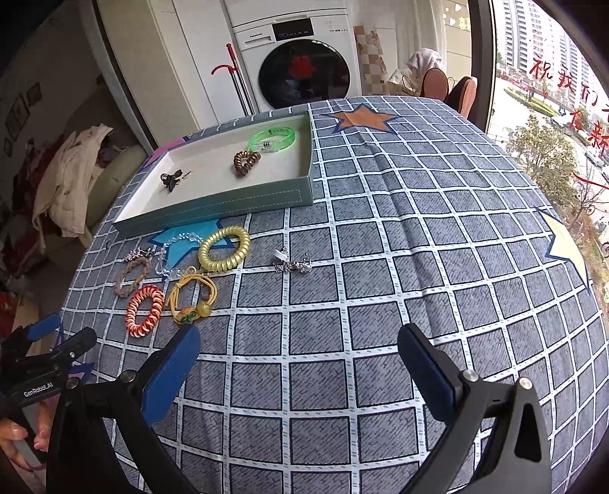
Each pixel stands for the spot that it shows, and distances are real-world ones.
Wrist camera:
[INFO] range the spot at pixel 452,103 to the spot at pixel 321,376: 100cm.
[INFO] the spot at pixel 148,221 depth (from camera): 26cm.
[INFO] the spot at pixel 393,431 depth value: 11cm.
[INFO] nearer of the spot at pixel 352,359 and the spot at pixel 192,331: The spot at pixel 192,331.
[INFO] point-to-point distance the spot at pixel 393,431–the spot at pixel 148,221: 33cm.
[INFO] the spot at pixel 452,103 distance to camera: 59cm.
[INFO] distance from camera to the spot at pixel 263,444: 12cm.
